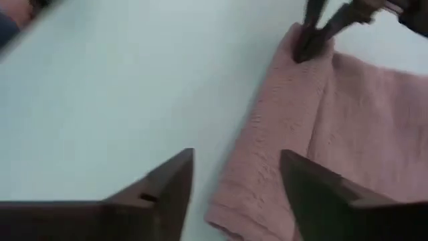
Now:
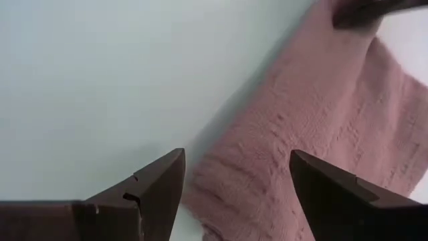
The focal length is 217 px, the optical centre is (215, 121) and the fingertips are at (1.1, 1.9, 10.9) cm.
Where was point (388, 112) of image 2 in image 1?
[377, 108]
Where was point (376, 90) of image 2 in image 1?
[357, 94]
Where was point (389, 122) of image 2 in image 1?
[382, 116]
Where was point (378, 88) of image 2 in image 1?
[358, 92]
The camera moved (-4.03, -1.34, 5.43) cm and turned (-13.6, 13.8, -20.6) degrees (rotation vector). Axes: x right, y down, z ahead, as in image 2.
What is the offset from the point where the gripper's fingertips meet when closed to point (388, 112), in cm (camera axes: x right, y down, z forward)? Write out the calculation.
Match in image 1: (377, 108)
Lens distortion: small
With the camera's turn undone = (377, 108) rotated by (13.6, -13.8, 20.6) degrees = (313, 104)
Parallax in x = 313 - 388 = -75 px
Pixels from centre = 313 - 215 = 98 px
Depth = (focal length × move right - pixels from centre × move ahead) / parallax = (217 × (-4.03) - 98 × 5.43) / (-75) = (-874.51 - 532.14) / (-75) = -1406.65 / (-75) = 18.8 cm
Right of the camera ≈ 15.3 cm
Down from the camera ≈ -0.8 cm
Offset = (right, down, depth) - fingertips = (15.3, -0.8, 18.8) - (1.1, 1.9, 10.9) = (14.2, -2.7, 7.9) cm
Between the fingers? no
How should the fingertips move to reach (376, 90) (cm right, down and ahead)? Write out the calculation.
Match in image 1: (357, 94)
Lens distortion: small
With the camera's turn undone = (357, 94) rotated by (13.6, -13.8, 20.6) degrees = (304, 86)
Parallax in x = 304 - 376 = -72 px
Pixels from centre = 304 - 215 = 89 px
Depth = (focal length × move right - pixels from centre × move ahead) / parallax = (217 × (-4.03) - 89 × 5.43) / (-72) = (-874.51 - 483.27) / (-72) = -1357.78 / (-72) = 18.9 cm
Right of the camera ≈ 14.3 cm
Down from the camera ≈ -2.7 cm
Offset = (right, down, depth) - fingertips = (14.3, -2.7, 18.9) - (1.1, 1.9, 10.9) = (13.2, -4.6, 8.0) cm
Between the fingers? no
